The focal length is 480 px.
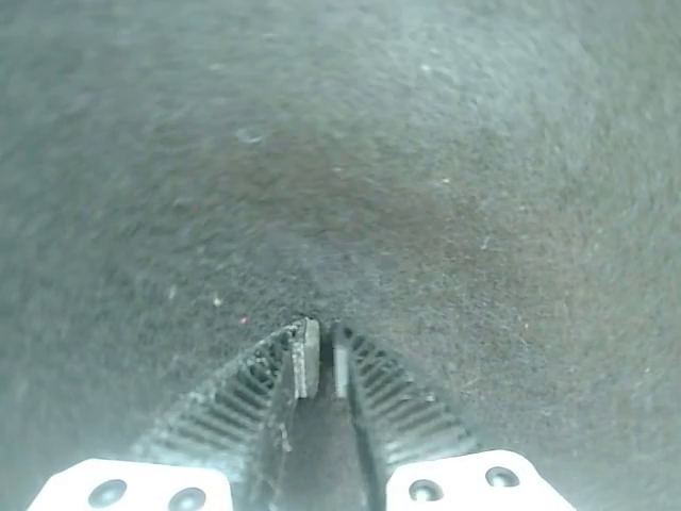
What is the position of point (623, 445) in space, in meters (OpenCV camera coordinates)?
(0.074, 0.051, 0.125)

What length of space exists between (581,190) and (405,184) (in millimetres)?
49

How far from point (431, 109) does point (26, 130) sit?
10.4 cm

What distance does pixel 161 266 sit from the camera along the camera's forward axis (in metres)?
0.131

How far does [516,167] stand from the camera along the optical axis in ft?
0.433

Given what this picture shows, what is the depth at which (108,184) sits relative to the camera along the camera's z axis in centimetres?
12.7

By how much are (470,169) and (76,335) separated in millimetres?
117

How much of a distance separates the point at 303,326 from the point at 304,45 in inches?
2.89

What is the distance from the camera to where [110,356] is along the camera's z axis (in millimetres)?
134

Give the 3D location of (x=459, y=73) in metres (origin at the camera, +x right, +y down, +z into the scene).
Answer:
(0.032, -0.046, 0.127)

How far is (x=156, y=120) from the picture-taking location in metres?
0.125

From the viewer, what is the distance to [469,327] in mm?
139

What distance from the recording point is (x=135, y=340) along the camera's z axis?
0.134m

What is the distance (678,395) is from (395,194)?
0.088m

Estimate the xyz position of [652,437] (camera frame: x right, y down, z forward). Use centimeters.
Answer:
(8.1, 4.8, 12.4)

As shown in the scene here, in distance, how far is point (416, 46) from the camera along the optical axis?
0.411 ft

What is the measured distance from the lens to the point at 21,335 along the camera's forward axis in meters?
0.132

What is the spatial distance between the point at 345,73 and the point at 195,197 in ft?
0.167
